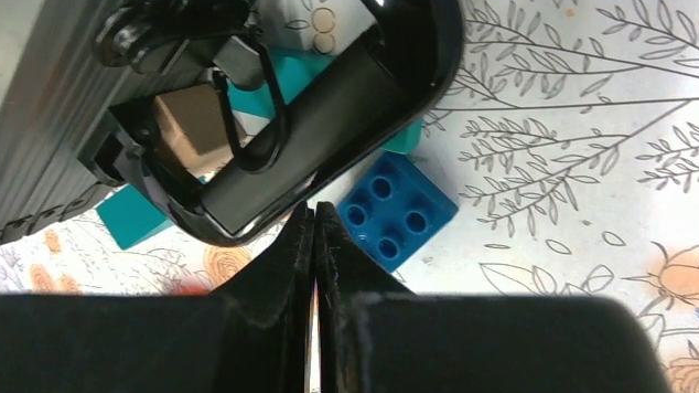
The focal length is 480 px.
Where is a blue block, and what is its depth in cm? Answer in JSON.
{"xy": [397, 209], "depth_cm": 16.6}
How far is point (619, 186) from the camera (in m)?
0.136
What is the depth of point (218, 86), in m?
0.166
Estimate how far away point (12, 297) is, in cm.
3.5
